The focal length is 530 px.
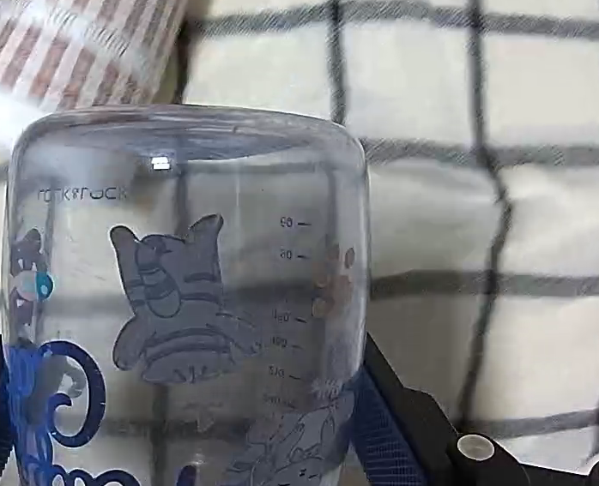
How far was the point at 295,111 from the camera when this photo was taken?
178mm

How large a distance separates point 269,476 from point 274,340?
23mm

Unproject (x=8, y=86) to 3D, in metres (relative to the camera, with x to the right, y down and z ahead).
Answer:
(-0.074, -0.041, 0.117)

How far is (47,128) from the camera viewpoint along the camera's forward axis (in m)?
0.073

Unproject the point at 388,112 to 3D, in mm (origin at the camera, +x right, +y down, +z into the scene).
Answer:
(31, -44, 177)

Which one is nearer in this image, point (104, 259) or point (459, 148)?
point (104, 259)

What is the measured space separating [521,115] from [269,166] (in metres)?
0.136

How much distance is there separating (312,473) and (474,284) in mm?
112

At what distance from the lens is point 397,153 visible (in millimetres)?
176

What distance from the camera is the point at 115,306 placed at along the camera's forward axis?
0.223 feet

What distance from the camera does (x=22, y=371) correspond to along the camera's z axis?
0.073m

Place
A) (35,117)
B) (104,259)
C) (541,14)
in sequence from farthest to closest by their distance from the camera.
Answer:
1. (541,14)
2. (35,117)
3. (104,259)

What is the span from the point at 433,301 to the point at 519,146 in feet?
0.202

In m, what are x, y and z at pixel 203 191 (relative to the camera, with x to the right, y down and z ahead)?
(-0.013, -0.007, 0.069)

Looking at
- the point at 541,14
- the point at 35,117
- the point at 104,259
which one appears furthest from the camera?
the point at 541,14

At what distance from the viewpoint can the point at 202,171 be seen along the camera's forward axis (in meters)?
0.069

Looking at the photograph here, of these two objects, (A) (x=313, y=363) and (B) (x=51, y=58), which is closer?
(A) (x=313, y=363)

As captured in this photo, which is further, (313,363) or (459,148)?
(459,148)

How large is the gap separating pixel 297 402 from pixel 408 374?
11.0 cm

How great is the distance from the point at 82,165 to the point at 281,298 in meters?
0.034

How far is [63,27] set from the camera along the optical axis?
0.402 ft

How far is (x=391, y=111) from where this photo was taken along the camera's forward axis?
0.176 metres

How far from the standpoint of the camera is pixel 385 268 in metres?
0.178
